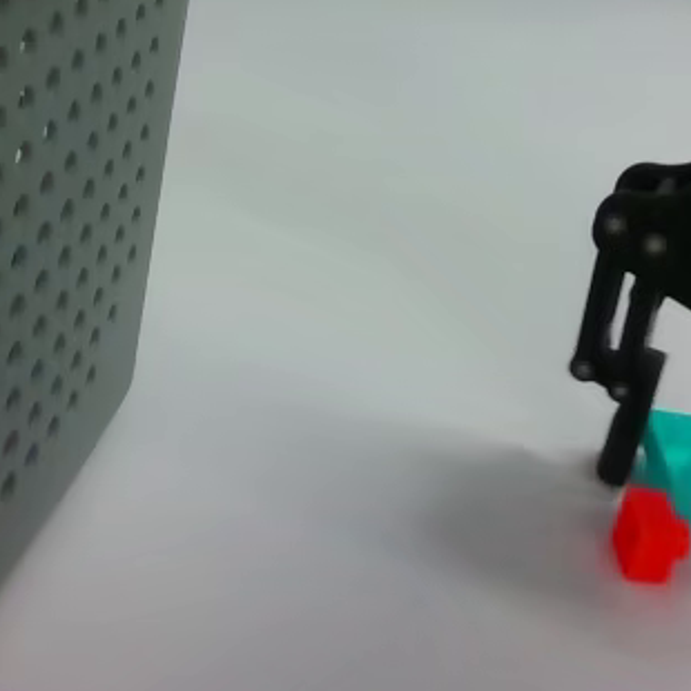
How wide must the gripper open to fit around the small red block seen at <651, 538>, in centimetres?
1.7 cm.
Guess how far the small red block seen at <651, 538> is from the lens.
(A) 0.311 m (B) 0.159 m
(A)
